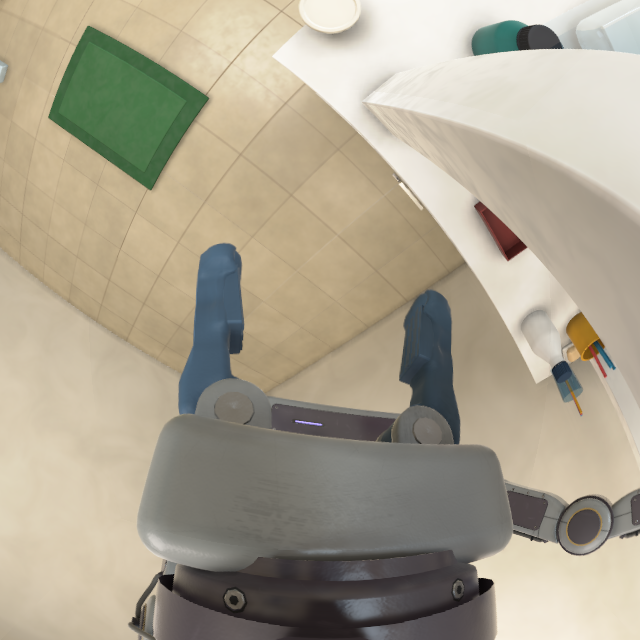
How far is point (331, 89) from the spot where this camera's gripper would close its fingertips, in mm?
366

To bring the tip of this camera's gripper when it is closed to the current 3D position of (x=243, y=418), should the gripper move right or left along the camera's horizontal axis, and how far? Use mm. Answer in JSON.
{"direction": "left", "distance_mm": 21}

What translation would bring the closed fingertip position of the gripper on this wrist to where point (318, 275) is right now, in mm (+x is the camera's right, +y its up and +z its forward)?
(-12, 225, 1446)

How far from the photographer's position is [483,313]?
1.22m

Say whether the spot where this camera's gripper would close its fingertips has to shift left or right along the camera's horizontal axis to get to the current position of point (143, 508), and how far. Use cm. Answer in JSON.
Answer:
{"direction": "left", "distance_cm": 3.1}

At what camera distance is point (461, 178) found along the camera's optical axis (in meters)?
0.16

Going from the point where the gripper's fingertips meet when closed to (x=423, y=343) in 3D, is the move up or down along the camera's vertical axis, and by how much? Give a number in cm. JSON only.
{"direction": "down", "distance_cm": 2.3}

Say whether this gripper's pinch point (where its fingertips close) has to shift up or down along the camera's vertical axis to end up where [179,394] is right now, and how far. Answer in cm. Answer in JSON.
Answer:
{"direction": "down", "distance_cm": 3.3}

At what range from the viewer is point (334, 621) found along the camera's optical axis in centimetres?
2.2

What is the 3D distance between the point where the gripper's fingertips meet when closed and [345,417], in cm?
38.1

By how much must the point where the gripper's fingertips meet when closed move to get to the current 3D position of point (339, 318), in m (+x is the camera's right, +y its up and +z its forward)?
(0.114, -0.005, 1.659)

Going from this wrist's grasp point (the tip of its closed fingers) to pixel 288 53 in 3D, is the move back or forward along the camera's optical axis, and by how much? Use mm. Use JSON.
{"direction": "forward", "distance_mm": 161}

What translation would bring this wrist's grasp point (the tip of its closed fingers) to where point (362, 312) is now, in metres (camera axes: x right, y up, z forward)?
(0.250, 0.030, 1.620)

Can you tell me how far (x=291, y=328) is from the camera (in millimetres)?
1850

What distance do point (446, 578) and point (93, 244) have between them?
6.684 feet

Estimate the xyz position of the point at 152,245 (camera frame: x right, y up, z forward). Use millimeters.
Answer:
(-940, 418, 1430)

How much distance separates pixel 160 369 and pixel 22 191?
1753 millimetres

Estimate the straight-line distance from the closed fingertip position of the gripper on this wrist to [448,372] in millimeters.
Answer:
59

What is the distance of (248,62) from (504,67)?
4.075 feet

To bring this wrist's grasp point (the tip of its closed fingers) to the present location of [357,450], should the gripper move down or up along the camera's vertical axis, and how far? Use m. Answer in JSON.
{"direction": "down", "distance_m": 0.038}
